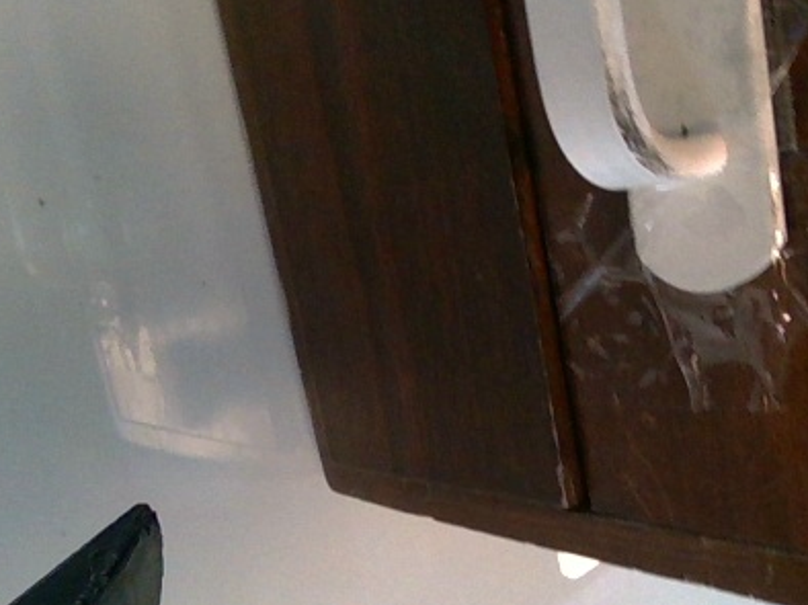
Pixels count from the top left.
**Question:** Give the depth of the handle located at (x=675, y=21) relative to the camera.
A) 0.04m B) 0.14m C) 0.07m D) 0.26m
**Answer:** B

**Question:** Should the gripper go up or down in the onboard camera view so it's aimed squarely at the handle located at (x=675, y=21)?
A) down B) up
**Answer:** B

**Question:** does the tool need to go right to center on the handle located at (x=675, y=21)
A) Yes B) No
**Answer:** A

